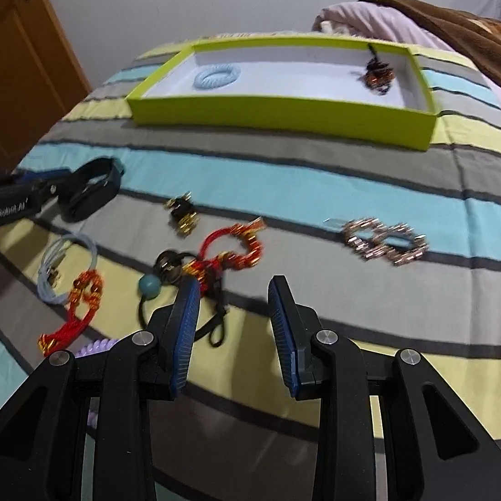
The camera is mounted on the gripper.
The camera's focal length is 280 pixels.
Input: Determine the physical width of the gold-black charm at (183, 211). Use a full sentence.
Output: The real-world width of the gold-black charm at (183, 211) is close to 1.8 centimetres.
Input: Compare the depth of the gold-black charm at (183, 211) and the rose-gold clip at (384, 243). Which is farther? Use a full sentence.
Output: In this photo, of the gold-black charm at (183, 211) and the rose-gold clip at (384, 243), the more distant one is the gold-black charm.
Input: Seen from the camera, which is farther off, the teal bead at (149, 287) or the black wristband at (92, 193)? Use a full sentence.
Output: Of the teal bead at (149, 287) and the black wristband at (92, 193), the camera is farther from the black wristband.
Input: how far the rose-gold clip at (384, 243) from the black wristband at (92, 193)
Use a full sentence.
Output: Measured in 3D, the distance from the rose-gold clip at (384, 243) to the black wristband at (92, 193) is 20.8 centimetres.
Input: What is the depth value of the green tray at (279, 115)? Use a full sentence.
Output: In camera coordinates, the green tray at (279, 115) has a depth of 20.5 centimetres.
